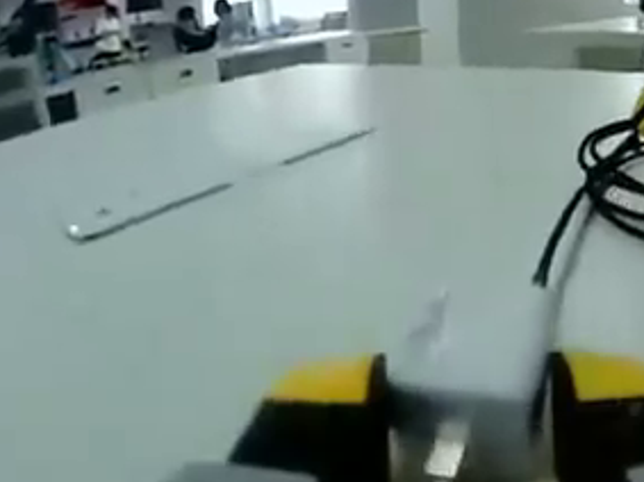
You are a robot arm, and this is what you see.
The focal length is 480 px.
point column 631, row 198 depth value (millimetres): 235
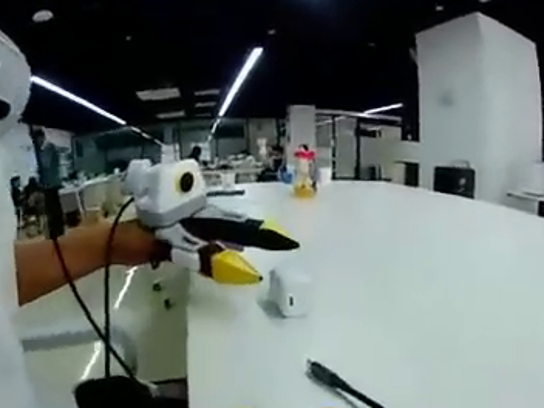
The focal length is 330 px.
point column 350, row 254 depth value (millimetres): 486
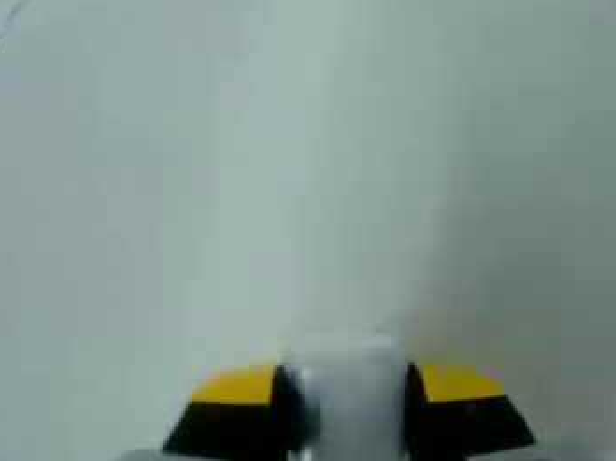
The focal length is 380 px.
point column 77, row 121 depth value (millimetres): 173
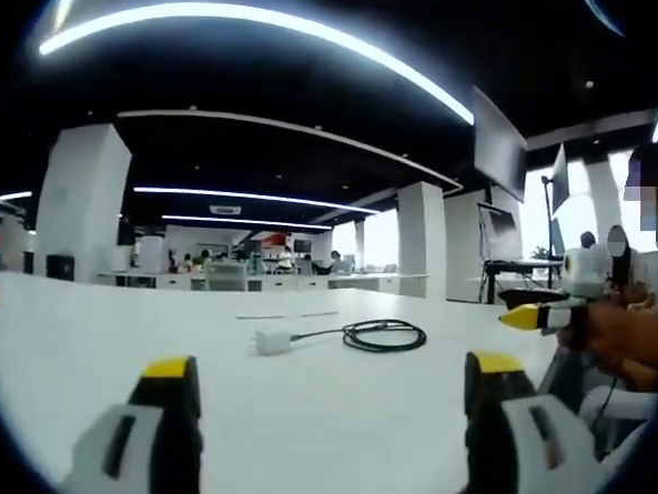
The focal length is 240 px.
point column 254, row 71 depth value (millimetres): 1833
